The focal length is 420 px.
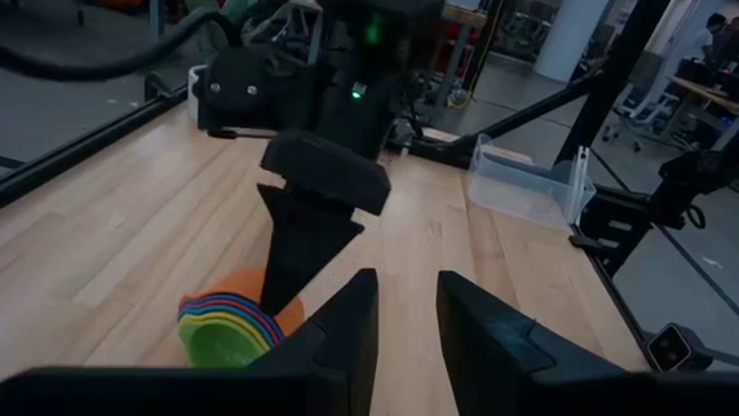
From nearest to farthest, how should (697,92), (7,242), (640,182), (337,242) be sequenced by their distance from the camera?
(337,242), (7,242), (640,182), (697,92)

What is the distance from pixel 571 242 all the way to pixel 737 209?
4.500m

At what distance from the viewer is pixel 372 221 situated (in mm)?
579

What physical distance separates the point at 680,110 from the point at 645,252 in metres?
2.774

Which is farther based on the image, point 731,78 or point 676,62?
point 676,62

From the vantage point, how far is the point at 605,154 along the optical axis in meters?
3.986

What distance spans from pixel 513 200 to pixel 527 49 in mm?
4964

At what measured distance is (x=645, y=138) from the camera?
4783 millimetres

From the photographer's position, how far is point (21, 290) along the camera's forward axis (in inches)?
13.90

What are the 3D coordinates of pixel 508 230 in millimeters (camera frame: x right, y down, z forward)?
(219, 36, 653)

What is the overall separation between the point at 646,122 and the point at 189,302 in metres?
5.621

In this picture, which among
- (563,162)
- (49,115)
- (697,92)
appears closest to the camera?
(563,162)

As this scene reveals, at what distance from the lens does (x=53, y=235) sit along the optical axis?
0.414 m

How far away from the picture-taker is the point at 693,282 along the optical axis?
245.1 cm

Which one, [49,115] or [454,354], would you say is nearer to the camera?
[454,354]

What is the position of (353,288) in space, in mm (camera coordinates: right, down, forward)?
(-3, 17, 90)

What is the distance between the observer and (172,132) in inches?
25.75

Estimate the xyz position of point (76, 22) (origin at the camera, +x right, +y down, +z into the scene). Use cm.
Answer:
(-232.9, -147.4, 338.4)

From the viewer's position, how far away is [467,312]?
83mm

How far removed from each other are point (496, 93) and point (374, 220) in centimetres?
410.7

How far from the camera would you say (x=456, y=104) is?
3.812 metres

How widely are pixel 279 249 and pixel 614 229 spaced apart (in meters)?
0.818

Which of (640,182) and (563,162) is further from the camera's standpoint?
(640,182)
